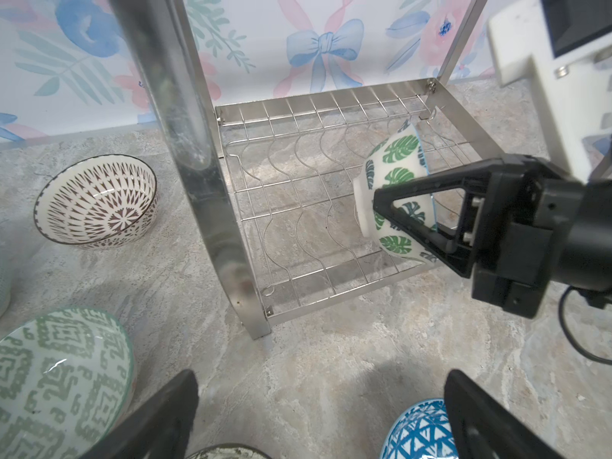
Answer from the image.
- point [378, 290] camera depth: 310mm.
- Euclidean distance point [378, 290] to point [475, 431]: 240mm.
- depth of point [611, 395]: 254mm.
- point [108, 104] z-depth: 433mm.
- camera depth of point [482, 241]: 138mm.
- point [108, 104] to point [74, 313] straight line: 336mm.
